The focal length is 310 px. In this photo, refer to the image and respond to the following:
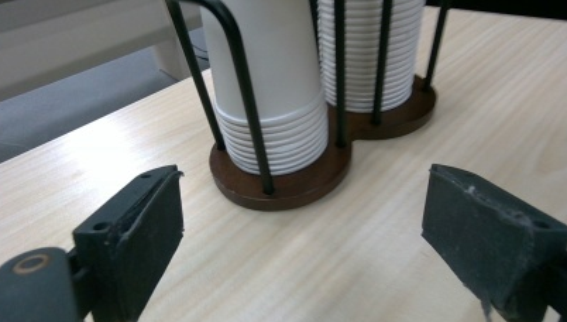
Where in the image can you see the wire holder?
(284, 180)

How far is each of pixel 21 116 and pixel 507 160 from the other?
84.05 inches

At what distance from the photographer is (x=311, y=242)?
17.7 cm

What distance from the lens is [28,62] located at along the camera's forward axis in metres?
1.14

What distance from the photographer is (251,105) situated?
14.9cm

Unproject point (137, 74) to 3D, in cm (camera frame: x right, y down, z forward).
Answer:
(-91.8, -54.6, 190.1)

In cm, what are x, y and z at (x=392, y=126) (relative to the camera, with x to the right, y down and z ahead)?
(8.2, -2.6, 23.0)

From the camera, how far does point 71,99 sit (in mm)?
1723

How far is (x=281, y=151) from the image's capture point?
0.19 meters

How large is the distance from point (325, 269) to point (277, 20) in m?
0.13

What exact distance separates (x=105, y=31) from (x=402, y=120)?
4.621ft

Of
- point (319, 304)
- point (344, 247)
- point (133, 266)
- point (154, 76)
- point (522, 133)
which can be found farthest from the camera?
point (154, 76)

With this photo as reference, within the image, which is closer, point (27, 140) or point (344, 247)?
point (344, 247)

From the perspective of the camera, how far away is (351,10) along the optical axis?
0.20 metres

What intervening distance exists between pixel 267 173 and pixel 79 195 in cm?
15.8

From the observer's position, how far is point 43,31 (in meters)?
1.12

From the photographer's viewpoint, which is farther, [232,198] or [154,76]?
[154,76]

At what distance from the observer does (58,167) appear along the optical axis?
265 mm
